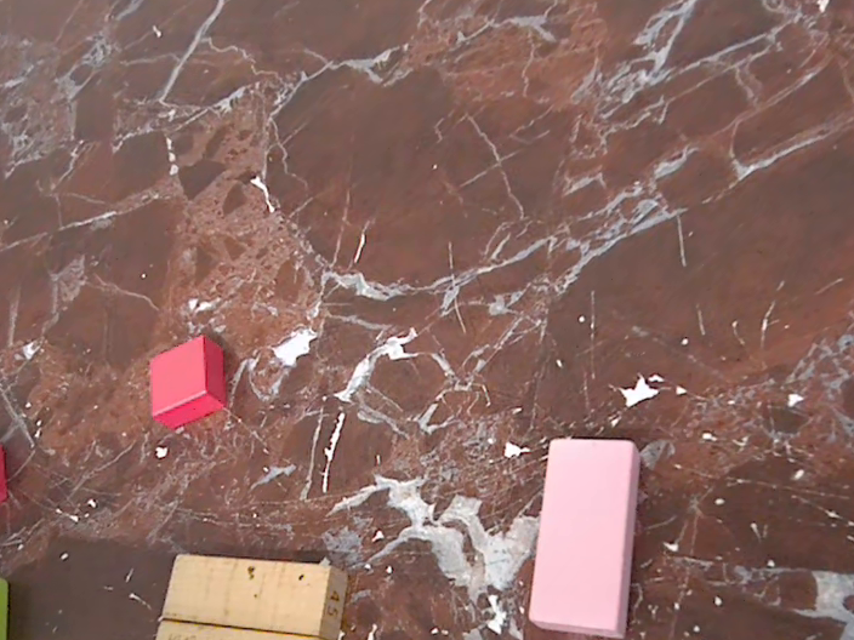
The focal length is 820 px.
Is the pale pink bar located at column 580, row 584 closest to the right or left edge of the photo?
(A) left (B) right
(B)
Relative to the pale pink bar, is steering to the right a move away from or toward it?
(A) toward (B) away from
(A)
